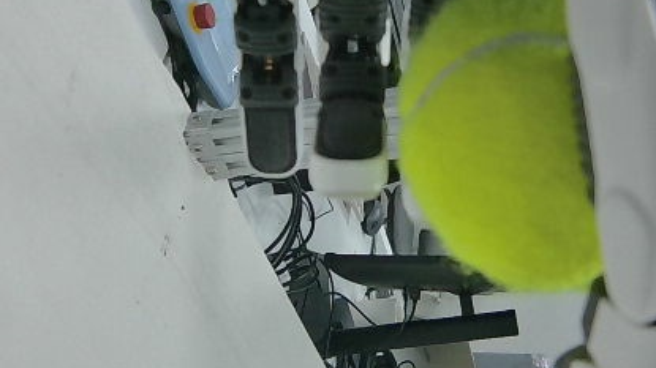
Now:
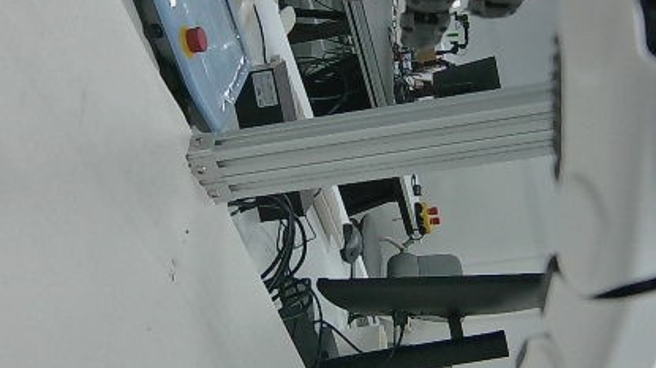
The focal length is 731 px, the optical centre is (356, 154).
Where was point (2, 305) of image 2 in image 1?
out of view
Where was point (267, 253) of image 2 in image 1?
[280, 226]
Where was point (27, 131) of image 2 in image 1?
[11, 113]
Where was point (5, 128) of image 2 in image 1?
out of view
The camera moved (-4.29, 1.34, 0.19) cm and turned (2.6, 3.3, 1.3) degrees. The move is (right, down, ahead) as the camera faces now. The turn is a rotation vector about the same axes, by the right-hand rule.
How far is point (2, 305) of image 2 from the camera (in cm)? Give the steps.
Same point in image 1: out of view, so can't triangulate
Depth by eye ≈ 40.2 cm
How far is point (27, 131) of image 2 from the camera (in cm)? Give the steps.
Same point in image 1: (11, 113)
Lens distortion: small
With the camera's turn undone = (11, 113) rotated by (-2.6, -3.3, -1.3) degrees = (-42, 154)
Disparity in x = -42 - 27 = -69 px
Pixels from centre = -42 - 356 = -398 px
Depth = (focal length * move right - pixels from centre * move ahead) / disparity = (731 * (-4.29) - (-398) * 0.19) / (-69) = (-3135.99 - (-75.62)) / (-69) = -3060.37 / (-69) = 44.4 cm
